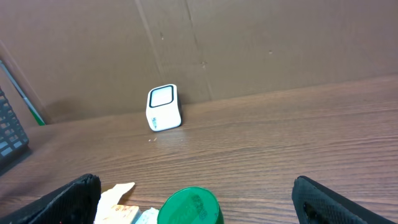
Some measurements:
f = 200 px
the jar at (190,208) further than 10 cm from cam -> yep
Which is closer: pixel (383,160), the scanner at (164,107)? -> Pixel (383,160).
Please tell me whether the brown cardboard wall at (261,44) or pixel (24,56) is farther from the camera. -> Pixel (24,56), it's more distant.
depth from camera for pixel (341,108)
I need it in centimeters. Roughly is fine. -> 43 cm, roughly.
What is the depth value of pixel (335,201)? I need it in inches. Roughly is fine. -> Roughly 3 in from the viewpoint.
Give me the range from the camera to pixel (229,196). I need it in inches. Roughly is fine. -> Maybe 12 in.
